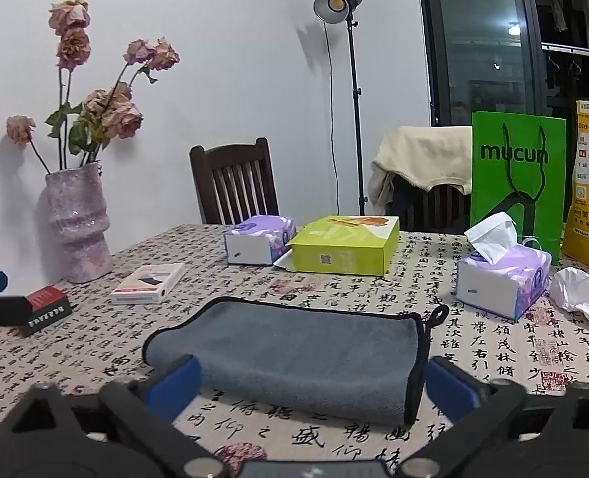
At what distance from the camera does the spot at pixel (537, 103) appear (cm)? 164.9 centimetres
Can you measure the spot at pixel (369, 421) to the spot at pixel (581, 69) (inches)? 128.0 inches
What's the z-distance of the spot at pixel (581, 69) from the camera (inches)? 81.3 inches
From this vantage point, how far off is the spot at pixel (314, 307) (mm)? 511 millimetres
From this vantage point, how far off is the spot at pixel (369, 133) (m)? 1.900 metres
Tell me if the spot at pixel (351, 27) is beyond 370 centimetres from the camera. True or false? false
